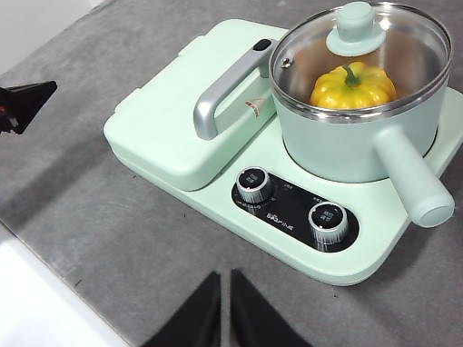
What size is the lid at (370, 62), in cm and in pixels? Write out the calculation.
Physical size ≈ 15.1 cm
Endpoints: (270, 62), (448, 62)
Size in the image = 448 − 270 = 178 px
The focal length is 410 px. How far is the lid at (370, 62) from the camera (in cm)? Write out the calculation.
Depth = focal length × physical size ÷ size in the image = 410 × 15.1 ÷ 178 = 34.8 cm
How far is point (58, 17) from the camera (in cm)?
138.8
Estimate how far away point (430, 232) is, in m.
0.40
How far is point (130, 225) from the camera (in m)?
0.51
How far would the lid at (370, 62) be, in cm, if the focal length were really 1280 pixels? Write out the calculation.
Depth = focal length × physical size ÷ size in the image = 1280 × 15.1 ÷ 178 = 108.6 cm
